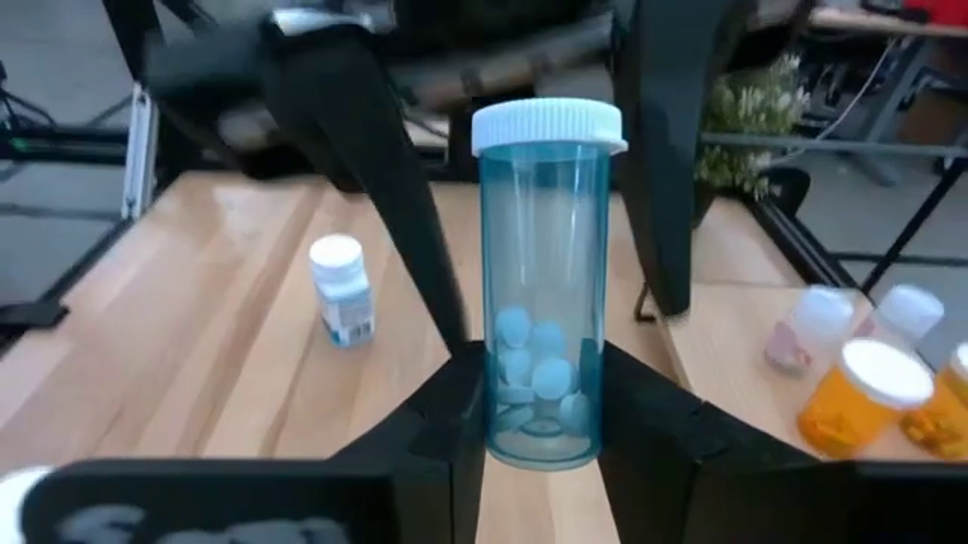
The true length of the white-capped bottle located at [341, 280], not its pixel size, is 3.6 inches.
The camera depth at the white-capped bottle located at [341, 280] is 14.5 inches.
The white-capped bottle located at [341, 280] is roughly 1.5 inches across.
The direct distance between the white-capped bottle located at [341, 280] and the cap located at [909, 310] works out to 15.9 inches.
